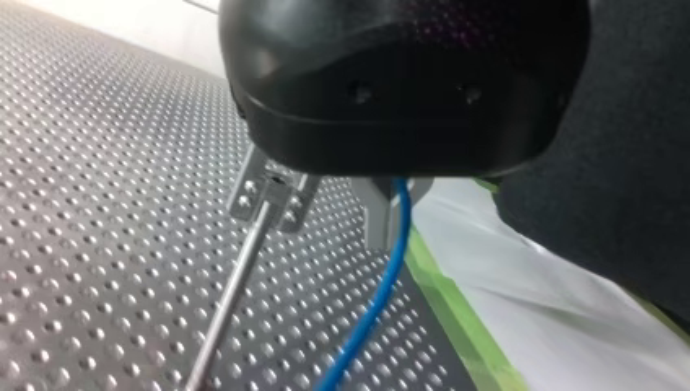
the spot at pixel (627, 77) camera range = 743 millimetres
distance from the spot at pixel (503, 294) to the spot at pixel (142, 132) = 398 millimetres
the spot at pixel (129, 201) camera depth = 369 millimetres
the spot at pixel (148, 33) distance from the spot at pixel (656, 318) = 1122 millimetres
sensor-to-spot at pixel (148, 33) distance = 1120 millimetres
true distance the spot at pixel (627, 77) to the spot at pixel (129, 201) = 715 millimetres
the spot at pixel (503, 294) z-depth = 515 millimetres
